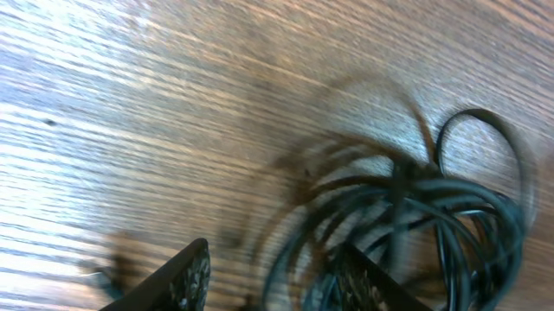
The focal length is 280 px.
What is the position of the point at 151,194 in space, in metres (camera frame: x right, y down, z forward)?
(-0.044, 0.013, 0.097)

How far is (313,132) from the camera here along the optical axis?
0.337 ft

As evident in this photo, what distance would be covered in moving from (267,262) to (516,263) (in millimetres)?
134

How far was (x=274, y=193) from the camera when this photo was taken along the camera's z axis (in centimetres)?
10.7

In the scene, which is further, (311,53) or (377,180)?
(377,180)

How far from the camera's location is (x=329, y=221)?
11.6 centimetres

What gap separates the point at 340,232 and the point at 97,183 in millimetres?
93

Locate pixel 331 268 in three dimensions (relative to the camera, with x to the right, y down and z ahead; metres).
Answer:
(0.024, 0.049, 0.123)

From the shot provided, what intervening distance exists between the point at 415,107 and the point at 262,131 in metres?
0.06

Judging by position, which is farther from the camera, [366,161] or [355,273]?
[366,161]

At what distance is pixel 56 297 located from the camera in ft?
0.33

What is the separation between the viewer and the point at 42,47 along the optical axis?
79mm

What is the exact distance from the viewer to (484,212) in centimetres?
13.1

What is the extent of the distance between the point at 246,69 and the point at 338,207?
0.212ft

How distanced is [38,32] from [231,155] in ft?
0.21

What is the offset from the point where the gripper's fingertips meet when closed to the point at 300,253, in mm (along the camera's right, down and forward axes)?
(11, 7, 22)

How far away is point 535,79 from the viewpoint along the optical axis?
11.6cm

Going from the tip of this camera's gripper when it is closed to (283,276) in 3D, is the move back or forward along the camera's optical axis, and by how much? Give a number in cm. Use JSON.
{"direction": "forward", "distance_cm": 2.4}

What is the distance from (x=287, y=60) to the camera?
0.09m

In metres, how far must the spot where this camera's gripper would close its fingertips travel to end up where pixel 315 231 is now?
0.03

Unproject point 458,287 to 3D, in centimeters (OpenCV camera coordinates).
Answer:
(9.1, 6.6, 13.9)

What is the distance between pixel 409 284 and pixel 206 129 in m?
0.12

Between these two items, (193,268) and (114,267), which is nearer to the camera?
(193,268)

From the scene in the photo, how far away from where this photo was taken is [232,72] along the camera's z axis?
91 mm

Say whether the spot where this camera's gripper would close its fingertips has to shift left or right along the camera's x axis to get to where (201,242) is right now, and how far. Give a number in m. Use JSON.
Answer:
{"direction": "left", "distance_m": 0.023}
